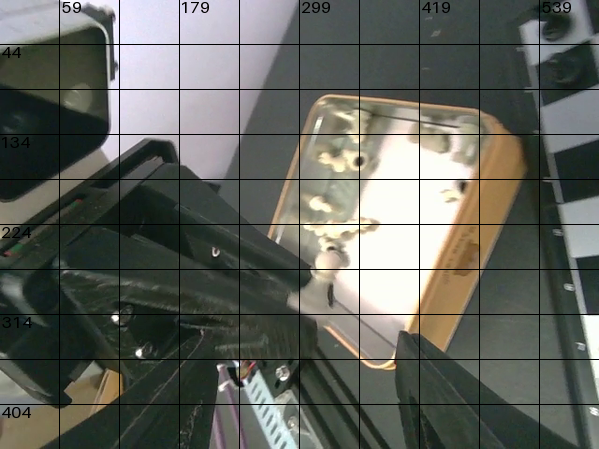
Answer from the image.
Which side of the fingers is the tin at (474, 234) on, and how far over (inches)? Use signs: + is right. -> +4.3
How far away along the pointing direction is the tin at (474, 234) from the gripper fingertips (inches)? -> 5.6
